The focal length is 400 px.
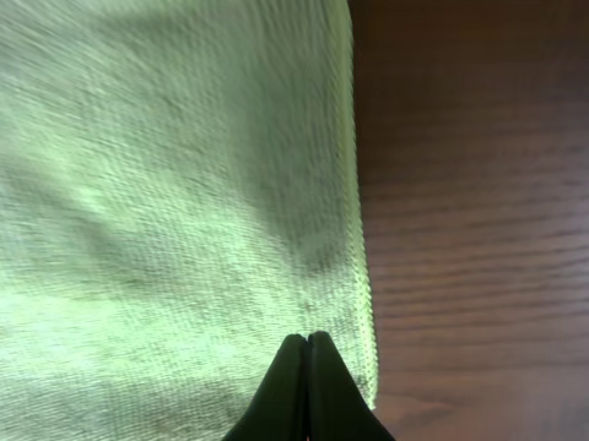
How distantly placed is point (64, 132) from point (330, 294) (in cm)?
8.5

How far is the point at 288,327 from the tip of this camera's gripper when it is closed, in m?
0.032

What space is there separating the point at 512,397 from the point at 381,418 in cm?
5.1

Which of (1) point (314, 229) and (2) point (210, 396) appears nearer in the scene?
(1) point (314, 229)

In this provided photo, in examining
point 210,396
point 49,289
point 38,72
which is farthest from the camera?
point 210,396

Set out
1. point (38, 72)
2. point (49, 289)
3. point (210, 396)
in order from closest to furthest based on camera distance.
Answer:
point (38, 72) → point (49, 289) → point (210, 396)

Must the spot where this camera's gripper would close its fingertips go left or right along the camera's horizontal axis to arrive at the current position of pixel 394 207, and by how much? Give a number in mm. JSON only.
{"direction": "right", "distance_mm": 27}

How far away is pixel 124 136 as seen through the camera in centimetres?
9.9

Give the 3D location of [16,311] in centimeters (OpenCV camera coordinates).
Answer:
(-8.3, 2.7, 12.0)

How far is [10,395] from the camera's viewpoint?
0.136 meters

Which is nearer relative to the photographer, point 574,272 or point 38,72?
point 38,72

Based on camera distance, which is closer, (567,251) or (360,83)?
(360,83)

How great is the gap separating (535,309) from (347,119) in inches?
3.66

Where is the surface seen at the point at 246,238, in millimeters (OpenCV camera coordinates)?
(-14, 5, 113)

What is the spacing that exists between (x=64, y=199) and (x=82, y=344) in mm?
50

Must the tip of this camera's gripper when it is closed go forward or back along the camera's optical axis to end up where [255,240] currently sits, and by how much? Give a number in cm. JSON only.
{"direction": "forward", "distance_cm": 1.9}

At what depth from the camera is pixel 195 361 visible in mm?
132

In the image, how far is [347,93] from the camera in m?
0.098

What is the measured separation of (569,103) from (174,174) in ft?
0.345

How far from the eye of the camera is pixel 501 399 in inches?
5.93

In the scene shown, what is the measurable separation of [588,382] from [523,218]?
84 millimetres

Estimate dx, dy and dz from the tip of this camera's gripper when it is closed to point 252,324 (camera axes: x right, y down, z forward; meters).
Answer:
(-0.015, -0.002, 0.031)

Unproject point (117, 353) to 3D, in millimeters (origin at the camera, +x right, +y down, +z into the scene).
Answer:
(-57, 43, 129)

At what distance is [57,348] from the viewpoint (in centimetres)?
12.7

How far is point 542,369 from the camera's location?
144mm

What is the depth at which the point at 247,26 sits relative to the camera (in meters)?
0.091

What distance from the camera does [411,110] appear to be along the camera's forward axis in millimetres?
101
